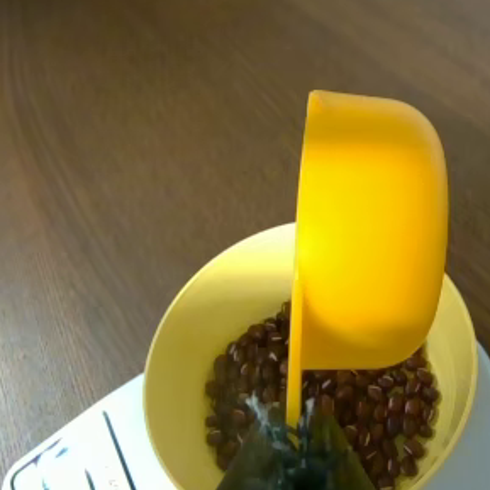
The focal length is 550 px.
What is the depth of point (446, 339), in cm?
20.8
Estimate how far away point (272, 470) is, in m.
0.069
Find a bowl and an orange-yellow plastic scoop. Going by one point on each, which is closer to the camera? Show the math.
Bowl: at (234, 292), depth ≈ 23.7 cm
Orange-yellow plastic scoop: at (373, 175), depth ≈ 10.3 cm
Comparison: 10.3 < 23.7
Closer to the camera: orange-yellow plastic scoop
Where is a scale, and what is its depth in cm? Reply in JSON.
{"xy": [89, 487], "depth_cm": 24.7}
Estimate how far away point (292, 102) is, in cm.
42.3
